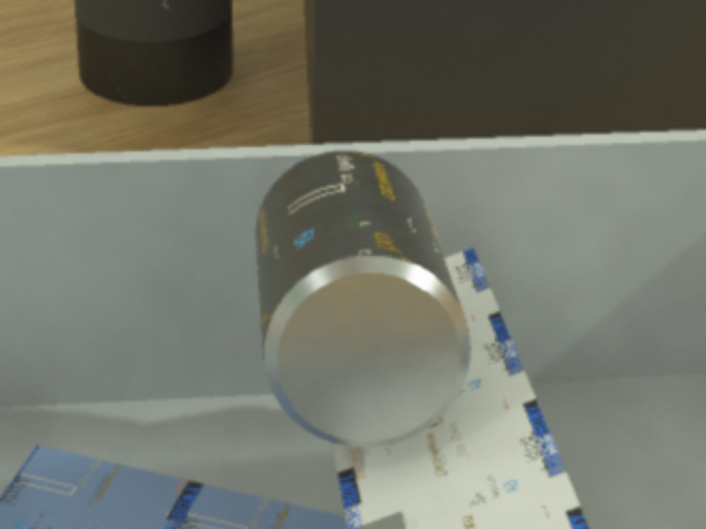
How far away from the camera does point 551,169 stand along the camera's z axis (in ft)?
2.39

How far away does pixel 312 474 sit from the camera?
2.400 ft

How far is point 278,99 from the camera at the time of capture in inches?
39.43

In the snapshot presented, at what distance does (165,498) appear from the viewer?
27.28 inches

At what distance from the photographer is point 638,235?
29.54 inches

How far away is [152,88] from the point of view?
3.230 feet

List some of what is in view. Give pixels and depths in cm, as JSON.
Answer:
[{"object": "can", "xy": [357, 301], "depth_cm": 56.9}]
